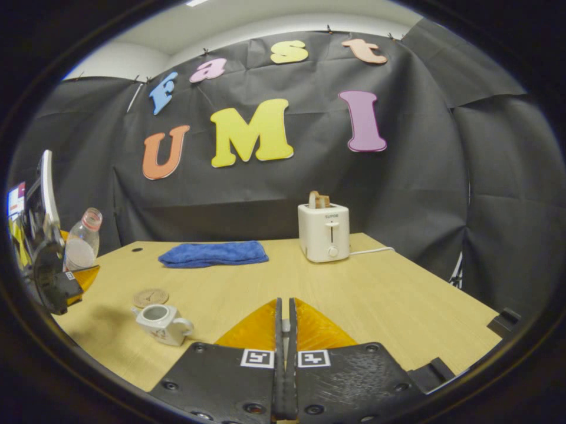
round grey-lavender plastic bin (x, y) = Not in frame
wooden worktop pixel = (381, 294)
